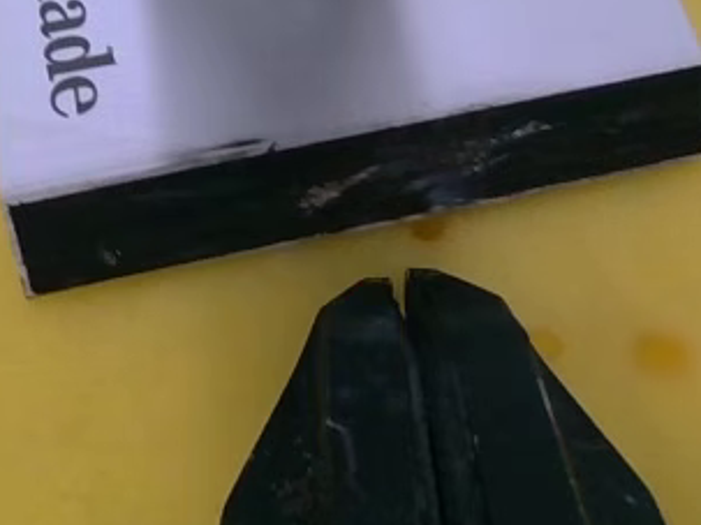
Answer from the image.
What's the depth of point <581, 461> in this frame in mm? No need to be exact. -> roughly 71 millimetres
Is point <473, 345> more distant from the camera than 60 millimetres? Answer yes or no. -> yes
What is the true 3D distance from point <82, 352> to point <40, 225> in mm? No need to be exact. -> roughly 15 millimetres
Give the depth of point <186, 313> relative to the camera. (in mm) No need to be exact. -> roughly 105 millimetres
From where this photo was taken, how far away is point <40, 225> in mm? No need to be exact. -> roughly 100 millimetres
